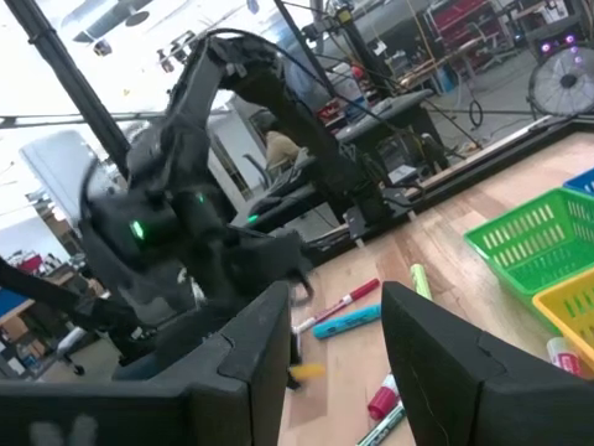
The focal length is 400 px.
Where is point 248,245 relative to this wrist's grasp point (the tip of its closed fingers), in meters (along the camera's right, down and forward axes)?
(-0.055, 0.002, 0.260)

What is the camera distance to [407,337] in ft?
0.280

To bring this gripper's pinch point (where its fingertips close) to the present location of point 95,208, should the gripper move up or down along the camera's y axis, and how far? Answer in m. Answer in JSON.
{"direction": "up", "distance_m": 0.031}

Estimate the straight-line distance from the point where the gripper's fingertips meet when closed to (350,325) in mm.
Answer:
409

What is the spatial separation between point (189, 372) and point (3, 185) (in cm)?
472.4

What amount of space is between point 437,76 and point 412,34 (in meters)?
0.494

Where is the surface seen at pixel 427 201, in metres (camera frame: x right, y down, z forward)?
(0.236, -0.039, 0.730)

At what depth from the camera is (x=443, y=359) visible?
69 mm

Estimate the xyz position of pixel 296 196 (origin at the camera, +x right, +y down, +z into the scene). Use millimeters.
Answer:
(-2, -81, 1233)

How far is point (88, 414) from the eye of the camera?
3.6cm

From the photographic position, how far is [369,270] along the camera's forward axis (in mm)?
633

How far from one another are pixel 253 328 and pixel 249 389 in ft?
0.060

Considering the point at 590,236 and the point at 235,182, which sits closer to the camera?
the point at 590,236

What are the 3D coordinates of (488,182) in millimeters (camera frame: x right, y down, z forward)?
(328, -69, 688)

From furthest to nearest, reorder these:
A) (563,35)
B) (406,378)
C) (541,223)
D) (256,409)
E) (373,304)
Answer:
(563,35) > (373,304) > (541,223) > (406,378) > (256,409)

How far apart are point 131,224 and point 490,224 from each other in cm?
36.1

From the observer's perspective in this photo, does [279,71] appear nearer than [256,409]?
No

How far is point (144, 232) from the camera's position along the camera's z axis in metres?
0.343

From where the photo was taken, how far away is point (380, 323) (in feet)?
1.574

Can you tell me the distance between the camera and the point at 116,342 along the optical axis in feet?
2.814

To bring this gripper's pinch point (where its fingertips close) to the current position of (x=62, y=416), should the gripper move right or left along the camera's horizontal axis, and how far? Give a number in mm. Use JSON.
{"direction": "left", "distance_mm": 32}

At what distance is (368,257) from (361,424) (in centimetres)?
35.5

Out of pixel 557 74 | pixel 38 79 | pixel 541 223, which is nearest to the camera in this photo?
pixel 541 223

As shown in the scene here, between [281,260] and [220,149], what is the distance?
12.757ft

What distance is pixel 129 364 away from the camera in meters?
0.859

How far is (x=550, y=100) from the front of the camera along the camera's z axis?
3.082 metres

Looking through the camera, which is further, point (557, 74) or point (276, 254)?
point (557, 74)
